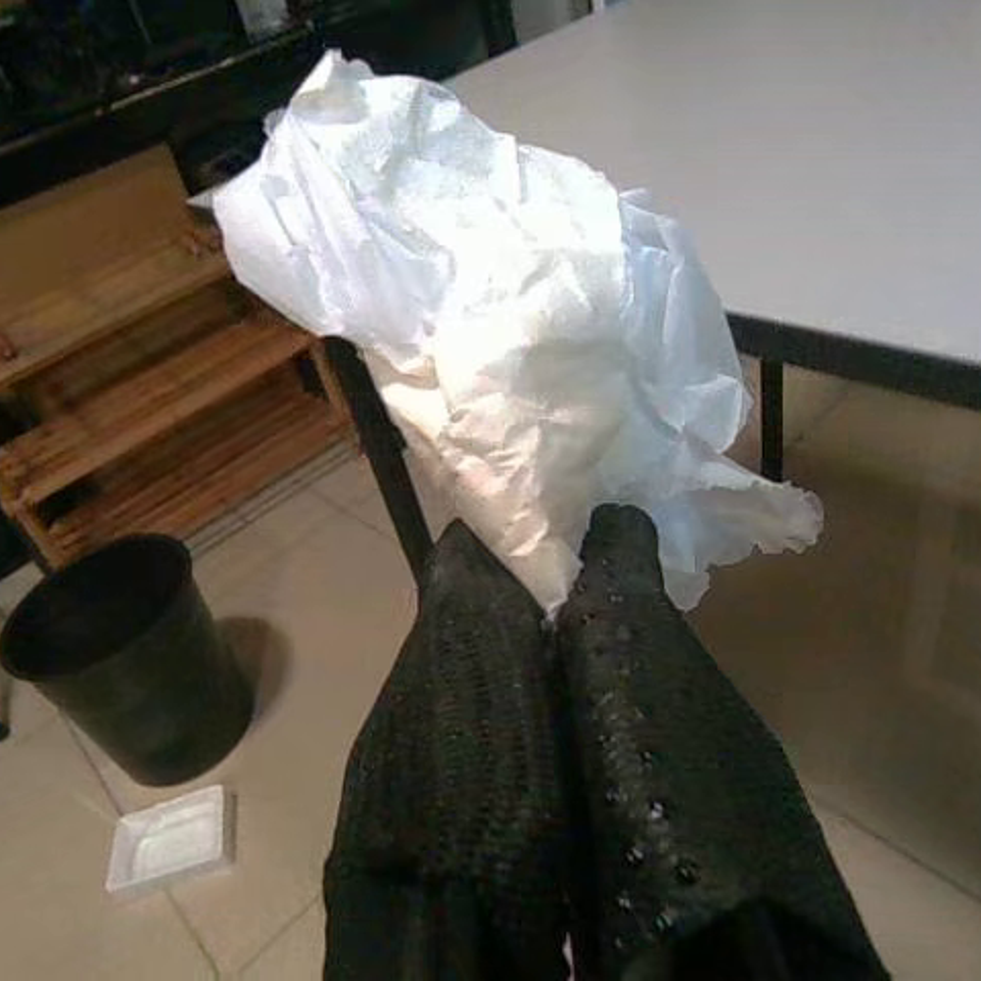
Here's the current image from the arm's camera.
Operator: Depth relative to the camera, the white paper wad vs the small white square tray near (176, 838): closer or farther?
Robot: closer
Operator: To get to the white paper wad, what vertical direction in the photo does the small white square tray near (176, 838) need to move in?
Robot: up
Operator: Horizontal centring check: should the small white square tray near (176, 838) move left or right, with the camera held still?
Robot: right
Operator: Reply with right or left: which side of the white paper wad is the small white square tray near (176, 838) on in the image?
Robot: left
